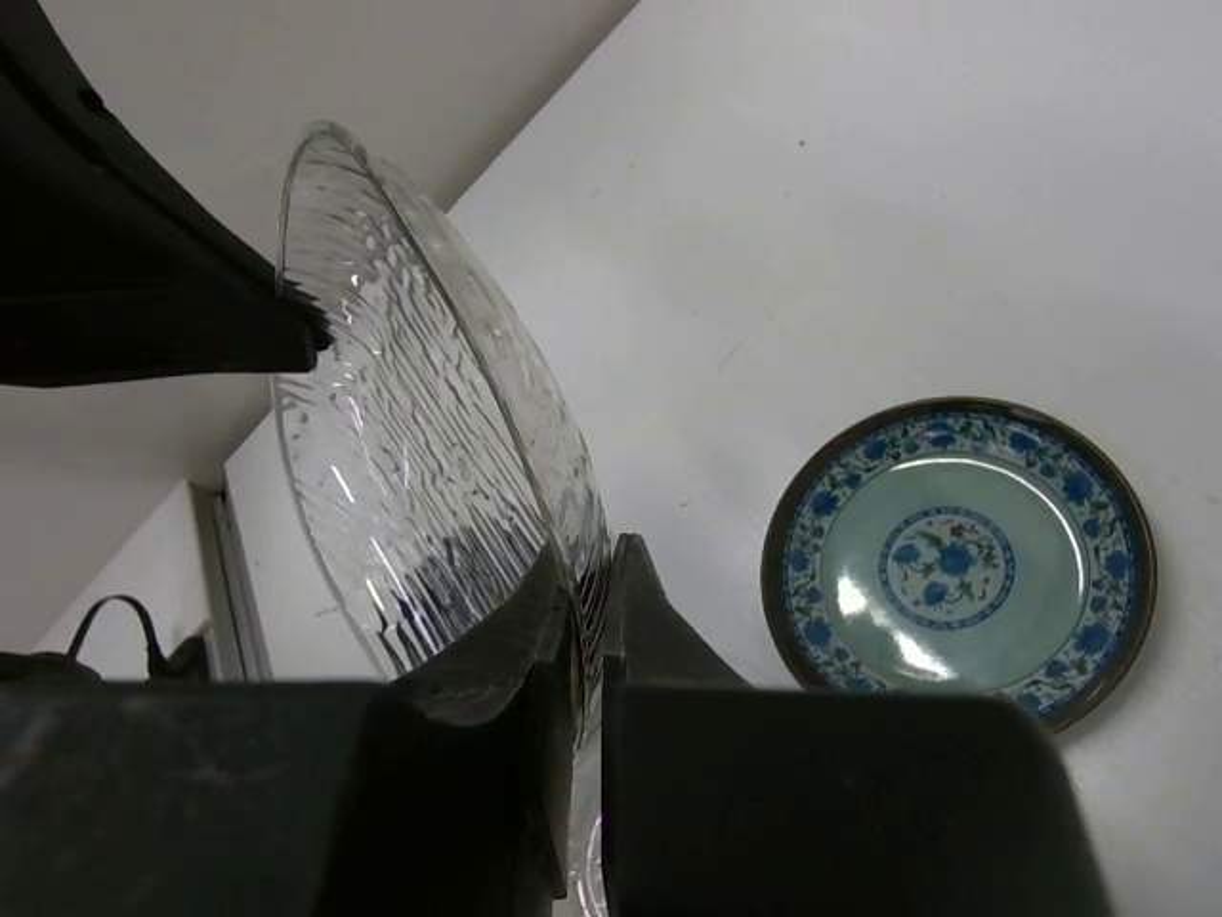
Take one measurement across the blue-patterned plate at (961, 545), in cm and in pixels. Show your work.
Physical size ≈ 14.9 cm
Edge pixels: (771, 521), (1153, 586)
Apparent size = √((1153 − 771)² + (586 − 521)²) = 387 px
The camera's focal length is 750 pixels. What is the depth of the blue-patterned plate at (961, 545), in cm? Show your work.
Depth = focal length × physical size ÷ apparent size = 750 × 14.9 ÷ 387 = 28.9 cm
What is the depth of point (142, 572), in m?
0.69
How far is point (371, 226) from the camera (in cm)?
17.9
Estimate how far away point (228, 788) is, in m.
0.03
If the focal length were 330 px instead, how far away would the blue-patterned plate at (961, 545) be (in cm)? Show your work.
Depth = focal length × physical size ÷ apparent size = 330 × 14.9 ÷ 387 = 12.7 cm
